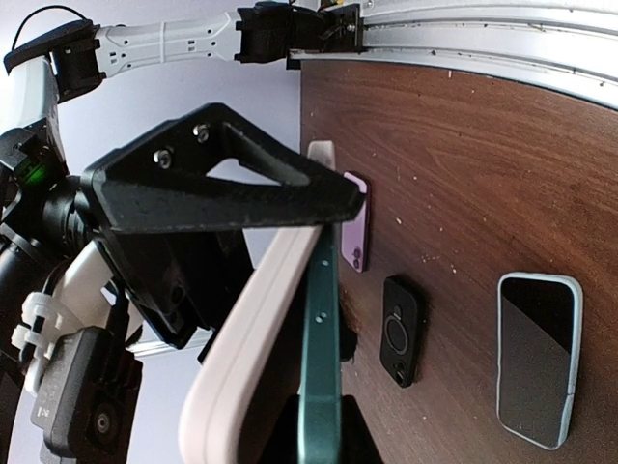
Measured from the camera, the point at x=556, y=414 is 18.2 centimetres away.
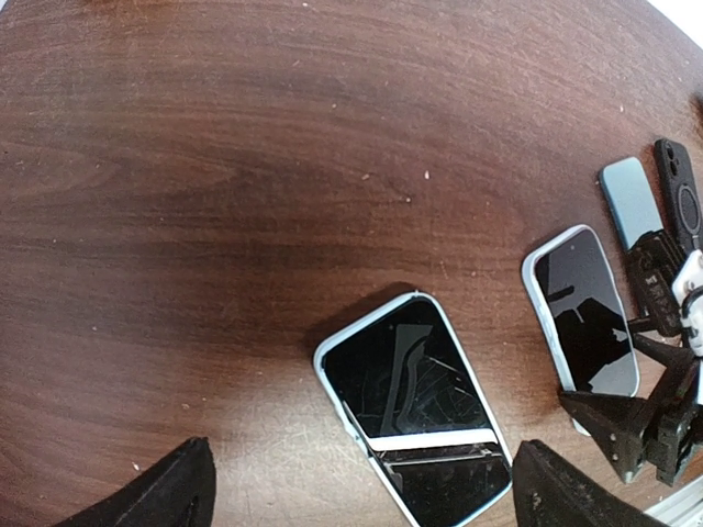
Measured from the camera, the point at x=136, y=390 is 17.0 centimetres away.
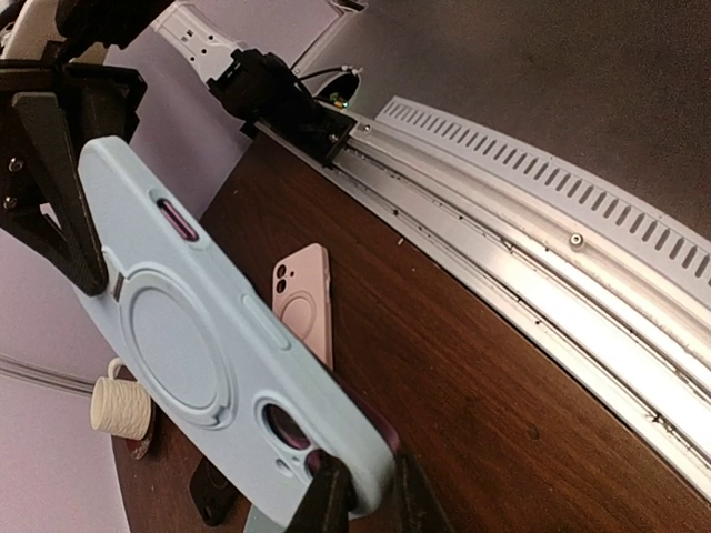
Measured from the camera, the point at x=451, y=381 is 26.1 centimetres away.
